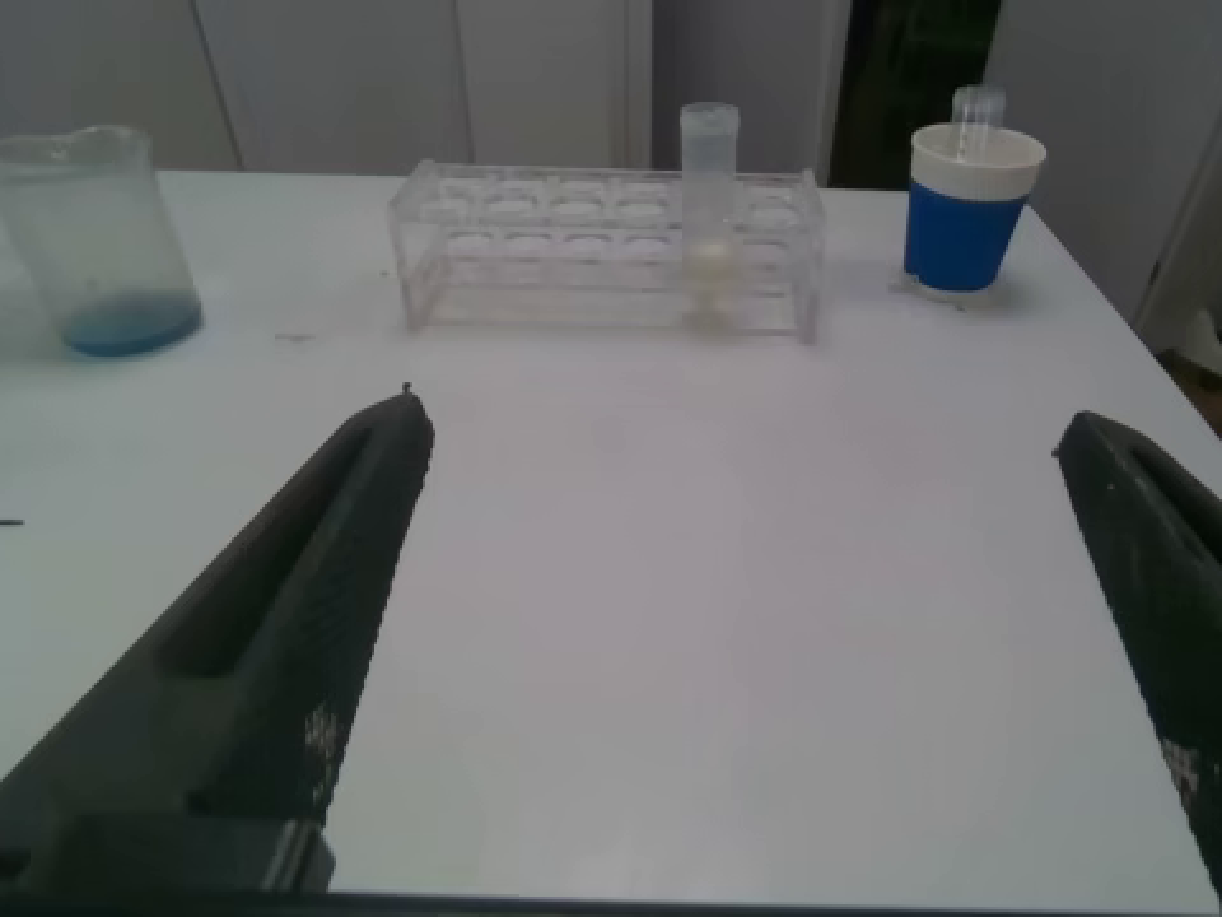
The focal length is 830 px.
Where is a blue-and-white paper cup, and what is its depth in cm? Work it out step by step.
Location: (968, 194)
Edges: (969, 292), (978, 160)
Apparent size = √((978 − 969)² + (292 − 160)²) = 132 px
Real size ≈ 8.3 cm
Depth = focal length × real size ÷ apparent size = 830 × 8.3 ÷ 132 = 52.2 cm
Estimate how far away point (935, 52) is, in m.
2.444
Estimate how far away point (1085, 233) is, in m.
1.557
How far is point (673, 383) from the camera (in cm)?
44.7
